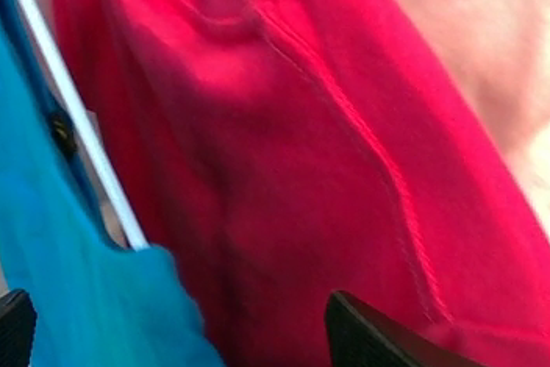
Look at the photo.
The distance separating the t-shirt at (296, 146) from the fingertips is 8.3 cm.
